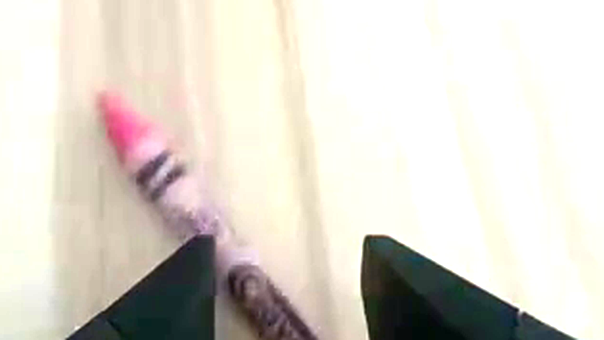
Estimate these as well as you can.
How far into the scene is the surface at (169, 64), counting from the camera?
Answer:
approximately 13.2 cm
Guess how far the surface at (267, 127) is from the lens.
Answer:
approximately 13.2 cm
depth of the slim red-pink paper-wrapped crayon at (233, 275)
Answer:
approximately 11.8 cm
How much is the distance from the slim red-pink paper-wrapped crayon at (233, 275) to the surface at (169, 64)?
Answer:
approximately 4.7 cm
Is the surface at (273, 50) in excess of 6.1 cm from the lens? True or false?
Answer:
true
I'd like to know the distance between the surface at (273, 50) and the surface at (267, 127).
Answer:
approximately 1.9 cm
